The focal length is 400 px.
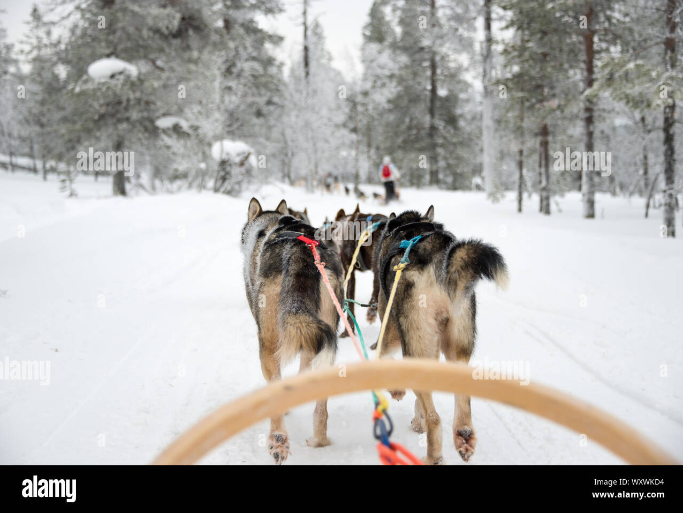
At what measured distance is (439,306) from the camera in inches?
123

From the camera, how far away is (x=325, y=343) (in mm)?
2666

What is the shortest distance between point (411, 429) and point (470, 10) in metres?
24.6

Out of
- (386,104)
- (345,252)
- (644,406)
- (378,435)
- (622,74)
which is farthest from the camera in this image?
(386,104)

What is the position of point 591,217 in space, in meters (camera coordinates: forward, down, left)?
(15.48, -1.49, -9.65)

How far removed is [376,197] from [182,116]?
10.8 m

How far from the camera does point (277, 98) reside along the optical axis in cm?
2833

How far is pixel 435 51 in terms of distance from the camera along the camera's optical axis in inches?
1133

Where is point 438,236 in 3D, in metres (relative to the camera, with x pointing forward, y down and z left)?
(3.34, -0.16, -0.80)

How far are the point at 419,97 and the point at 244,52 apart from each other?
537 inches

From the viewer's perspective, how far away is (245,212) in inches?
638

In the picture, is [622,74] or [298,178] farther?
[298,178]

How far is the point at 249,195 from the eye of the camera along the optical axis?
71.0 feet

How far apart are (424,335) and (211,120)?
65.6ft

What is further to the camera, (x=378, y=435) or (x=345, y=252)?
(x=345, y=252)

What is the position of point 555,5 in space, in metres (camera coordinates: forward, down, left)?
(12.65, -7.91, -6.74)

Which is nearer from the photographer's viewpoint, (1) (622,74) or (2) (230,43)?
(1) (622,74)

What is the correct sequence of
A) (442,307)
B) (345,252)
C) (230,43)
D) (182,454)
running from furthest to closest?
1. (230,43)
2. (345,252)
3. (442,307)
4. (182,454)

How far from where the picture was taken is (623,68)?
30.9 feet

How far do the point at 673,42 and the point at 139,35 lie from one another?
19.9m

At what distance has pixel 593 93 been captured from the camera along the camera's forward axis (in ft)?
34.2

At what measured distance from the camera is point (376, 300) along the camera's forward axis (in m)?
6.21

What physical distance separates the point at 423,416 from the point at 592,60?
1529 centimetres
